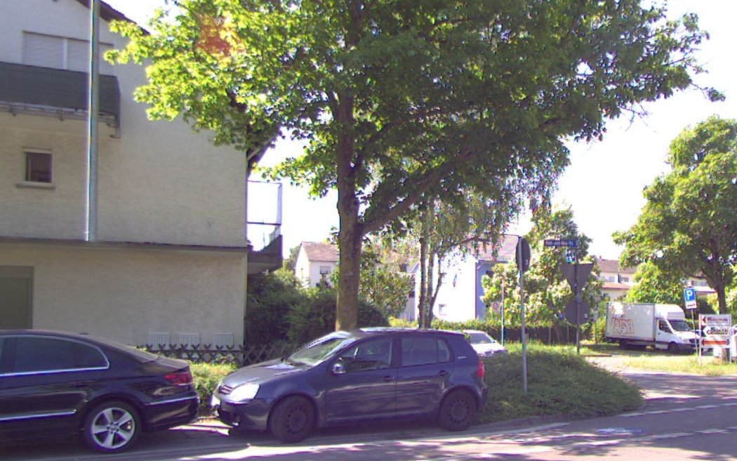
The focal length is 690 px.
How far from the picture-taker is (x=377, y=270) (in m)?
25.1

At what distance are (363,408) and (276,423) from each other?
1300mm

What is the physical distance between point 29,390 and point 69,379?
42 cm

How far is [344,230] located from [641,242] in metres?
17.3

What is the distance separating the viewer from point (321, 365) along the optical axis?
9483 millimetres

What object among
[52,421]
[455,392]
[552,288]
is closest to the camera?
[52,421]

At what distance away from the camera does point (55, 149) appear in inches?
708

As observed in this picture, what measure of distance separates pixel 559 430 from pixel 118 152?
1347 cm

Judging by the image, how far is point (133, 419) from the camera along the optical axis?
872cm

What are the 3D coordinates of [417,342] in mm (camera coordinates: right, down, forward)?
(839, 1815, 11567)

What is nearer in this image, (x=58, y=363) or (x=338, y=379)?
(x=58, y=363)

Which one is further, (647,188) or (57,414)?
(647,188)

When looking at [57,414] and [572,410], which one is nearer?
[57,414]

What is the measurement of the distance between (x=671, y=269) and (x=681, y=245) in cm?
366

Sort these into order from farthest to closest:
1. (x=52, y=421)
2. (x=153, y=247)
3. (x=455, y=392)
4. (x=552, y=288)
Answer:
(x=552, y=288)
(x=153, y=247)
(x=455, y=392)
(x=52, y=421)

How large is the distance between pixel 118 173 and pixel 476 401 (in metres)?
11.8

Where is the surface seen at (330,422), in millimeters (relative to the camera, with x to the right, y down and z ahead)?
(-545, 2744, 10191)

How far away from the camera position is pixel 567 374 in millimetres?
12536

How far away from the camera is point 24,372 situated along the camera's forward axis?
325 inches

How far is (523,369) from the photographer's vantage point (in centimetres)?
1307

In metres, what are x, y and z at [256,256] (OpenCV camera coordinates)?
(-3.11, 0.73, 20.06)

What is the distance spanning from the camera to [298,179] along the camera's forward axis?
1675 cm

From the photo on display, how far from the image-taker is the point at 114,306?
1793 centimetres
